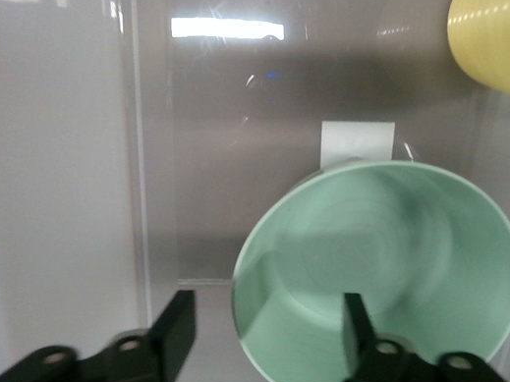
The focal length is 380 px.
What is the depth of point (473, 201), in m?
0.156
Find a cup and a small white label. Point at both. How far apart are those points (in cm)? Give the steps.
Cup: pixel (402, 234), depth ≈ 20.0 cm
Small white label: pixel (345, 140), depth ≈ 18.5 cm
Offset in the image plane ≈ 5.7 cm
Depth offset = 20.0 − 18.5 = 1.5 cm
Straight-line distance = √(offset in the image plane² + depth offset²) = √(5.7² + 1.5²) = 5.9 cm
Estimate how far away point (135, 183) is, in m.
0.187
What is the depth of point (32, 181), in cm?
18.5
